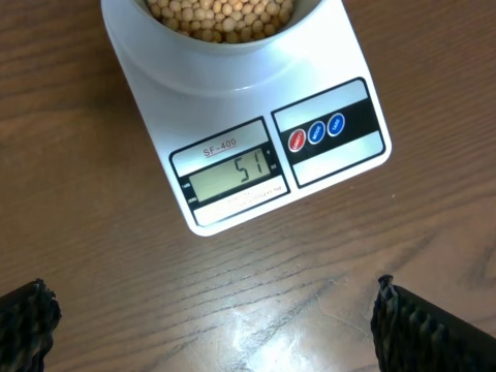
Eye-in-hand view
tool-frame planar end effector move to the scale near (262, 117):
31 millimeters right and 16 millimeters up.
the scale forward offset from the gripper tips along the gripper's pointing direction:
149 millimeters.
